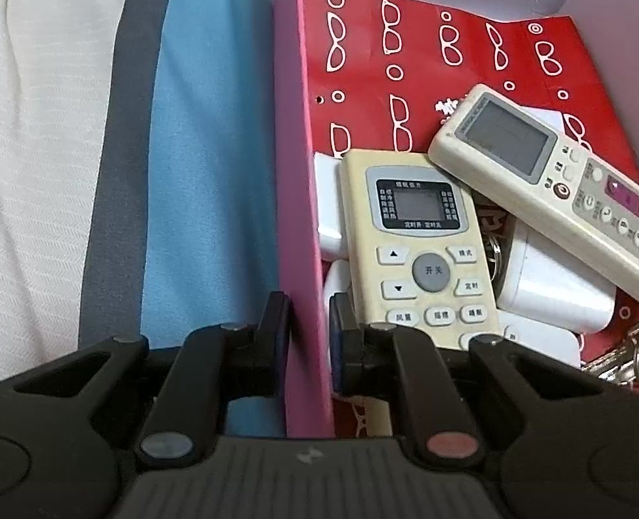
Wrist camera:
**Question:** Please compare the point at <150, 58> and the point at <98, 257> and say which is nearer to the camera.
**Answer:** the point at <98, 257>

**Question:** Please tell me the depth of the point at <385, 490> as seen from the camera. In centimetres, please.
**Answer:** ~5.7 cm

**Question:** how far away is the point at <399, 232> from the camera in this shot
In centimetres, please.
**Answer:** ~19.0 cm

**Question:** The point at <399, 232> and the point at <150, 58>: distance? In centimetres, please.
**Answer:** ~18.2 cm

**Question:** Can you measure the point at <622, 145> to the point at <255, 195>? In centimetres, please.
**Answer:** ~21.8 cm

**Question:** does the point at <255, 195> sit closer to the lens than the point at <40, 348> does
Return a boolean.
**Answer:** false

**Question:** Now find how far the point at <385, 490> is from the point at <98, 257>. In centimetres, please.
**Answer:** ~19.8 cm

